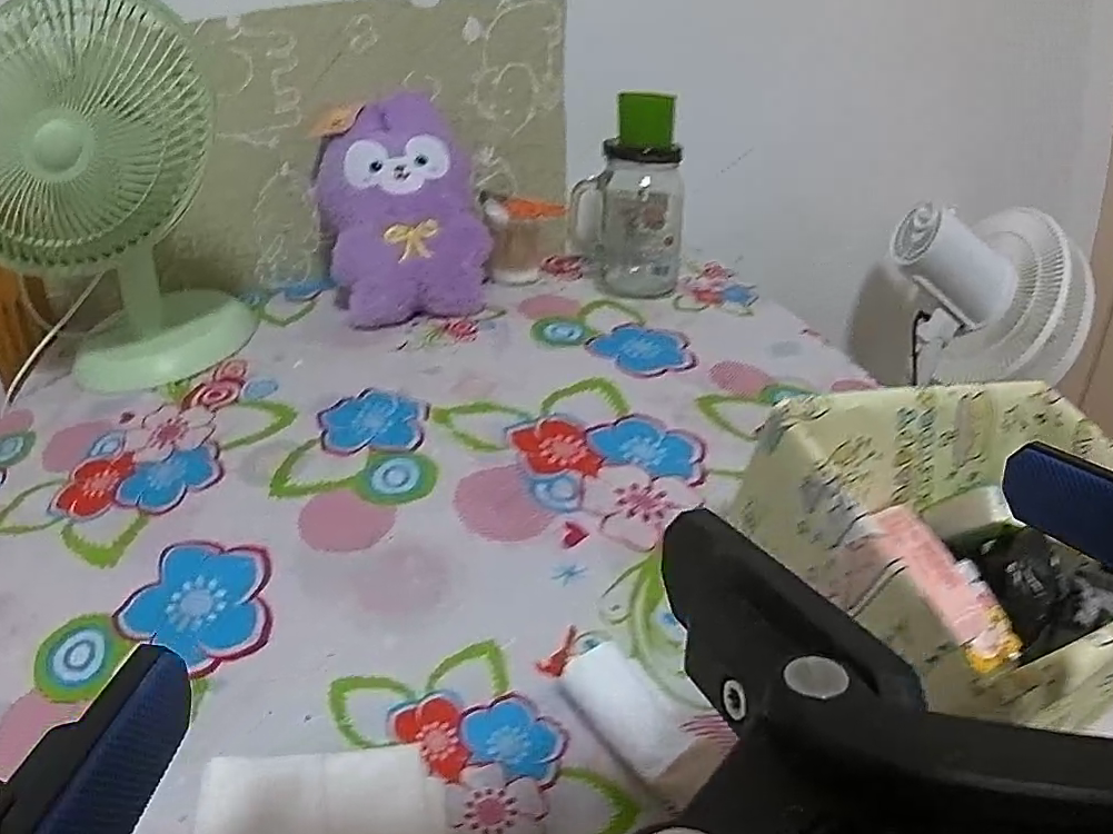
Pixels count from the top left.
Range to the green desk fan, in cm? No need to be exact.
~35 cm
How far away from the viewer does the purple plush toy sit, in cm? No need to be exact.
~55 cm
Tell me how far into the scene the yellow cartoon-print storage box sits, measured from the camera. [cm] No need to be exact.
~28 cm
